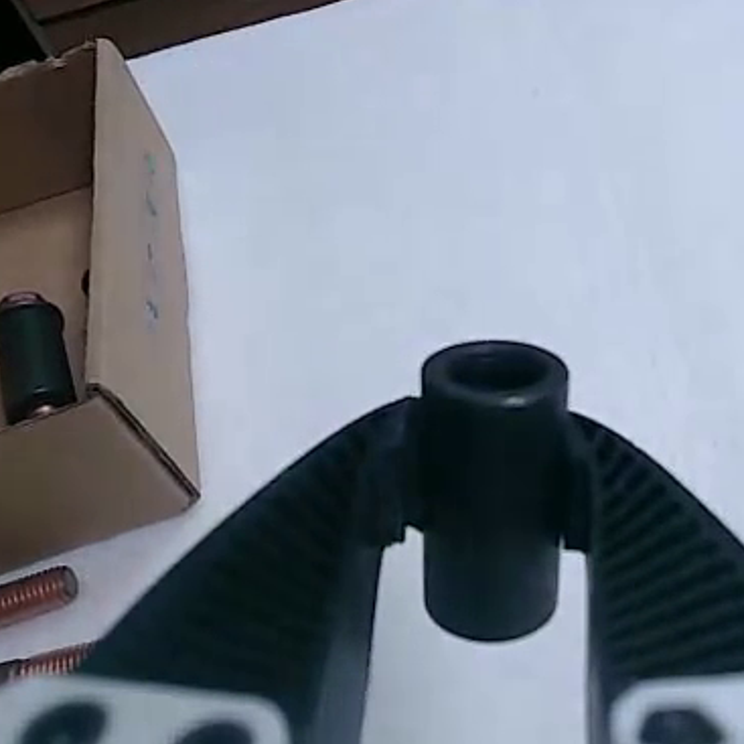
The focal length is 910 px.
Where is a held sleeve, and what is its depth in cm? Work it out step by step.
Pixel: (493, 505)
Edges: (497, 642), (510, 342)
Apparent size = √((510 − 497)² + (642 − 342)²) = 300 px
Real size ≈ 4.1 cm
Distance from the camera = focal length × real size ÷ apparent size = 910 × 4.1 ÷ 300 = 12.4 cm
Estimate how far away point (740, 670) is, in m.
0.083
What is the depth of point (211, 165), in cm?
31.1
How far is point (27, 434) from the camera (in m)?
0.190
